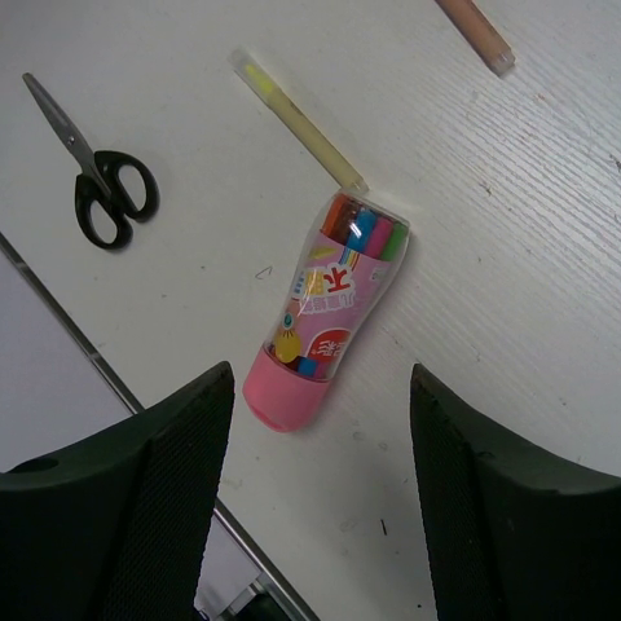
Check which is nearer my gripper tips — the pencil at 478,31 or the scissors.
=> The pencil.
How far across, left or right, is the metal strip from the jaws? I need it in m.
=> Left 0.030 meters.
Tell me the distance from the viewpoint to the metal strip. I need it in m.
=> 0.311 meters.
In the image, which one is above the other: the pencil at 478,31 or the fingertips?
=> The pencil at 478,31.
